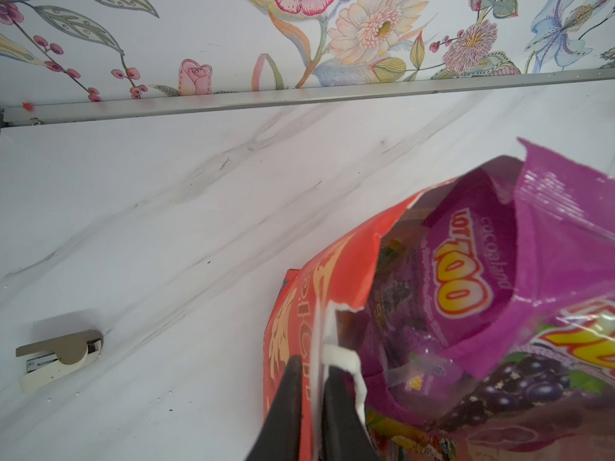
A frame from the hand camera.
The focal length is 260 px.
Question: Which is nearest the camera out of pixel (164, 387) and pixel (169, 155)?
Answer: pixel (164, 387)

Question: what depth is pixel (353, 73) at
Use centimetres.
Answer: 41.4 centimeters

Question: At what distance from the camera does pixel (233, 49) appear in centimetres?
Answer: 34.2 centimeters

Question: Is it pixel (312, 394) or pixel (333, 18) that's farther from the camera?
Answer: pixel (333, 18)

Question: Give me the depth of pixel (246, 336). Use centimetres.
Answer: 30.1 centimeters

